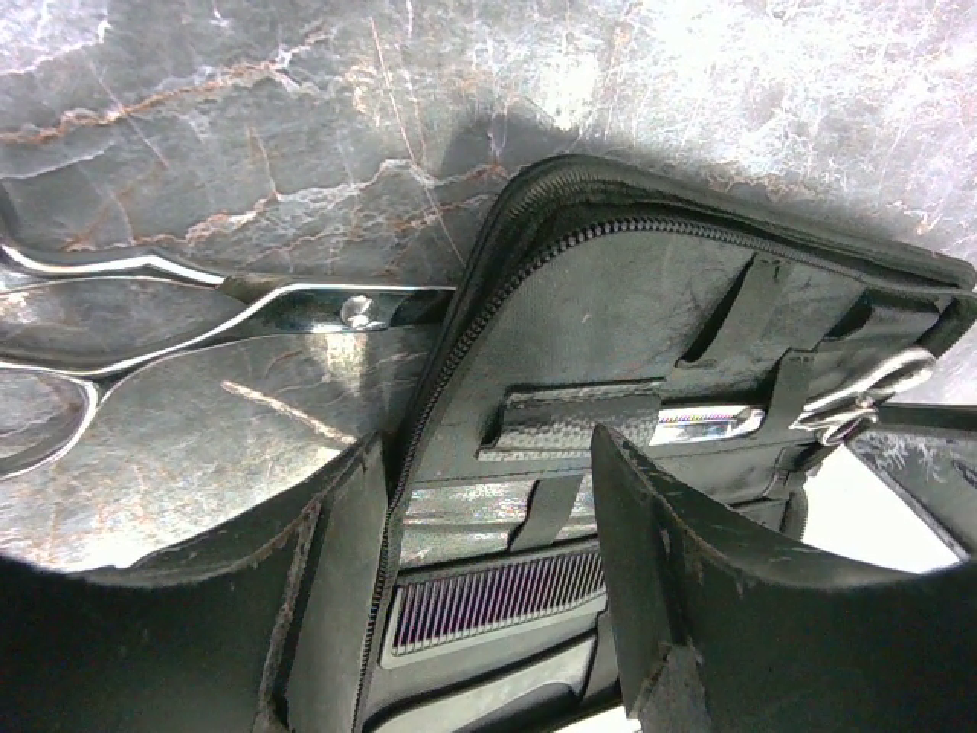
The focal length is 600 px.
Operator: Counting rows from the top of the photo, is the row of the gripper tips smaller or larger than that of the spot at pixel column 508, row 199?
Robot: Larger
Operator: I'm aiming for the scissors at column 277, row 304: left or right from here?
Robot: Left
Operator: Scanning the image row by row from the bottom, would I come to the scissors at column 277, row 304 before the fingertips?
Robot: No
